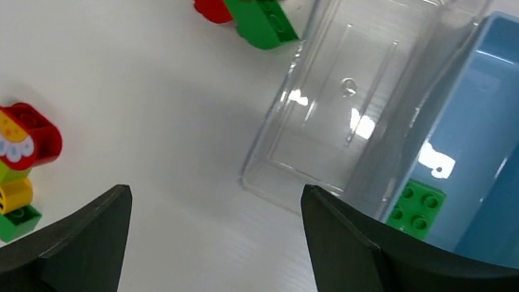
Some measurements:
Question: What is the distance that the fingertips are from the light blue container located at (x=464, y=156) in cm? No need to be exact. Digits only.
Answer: 19

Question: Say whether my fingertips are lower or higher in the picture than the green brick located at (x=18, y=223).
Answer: higher

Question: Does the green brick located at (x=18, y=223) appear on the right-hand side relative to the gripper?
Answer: no

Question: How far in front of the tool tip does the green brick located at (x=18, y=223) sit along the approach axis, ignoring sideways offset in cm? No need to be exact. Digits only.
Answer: 7

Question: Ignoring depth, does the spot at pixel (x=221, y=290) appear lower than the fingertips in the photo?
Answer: yes

